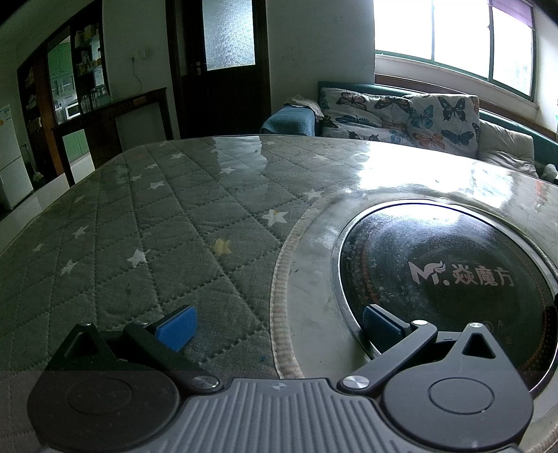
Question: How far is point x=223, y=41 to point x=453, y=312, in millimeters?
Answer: 2562 millimeters

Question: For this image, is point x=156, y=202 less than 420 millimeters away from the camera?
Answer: yes

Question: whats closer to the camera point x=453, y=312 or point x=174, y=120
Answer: point x=453, y=312

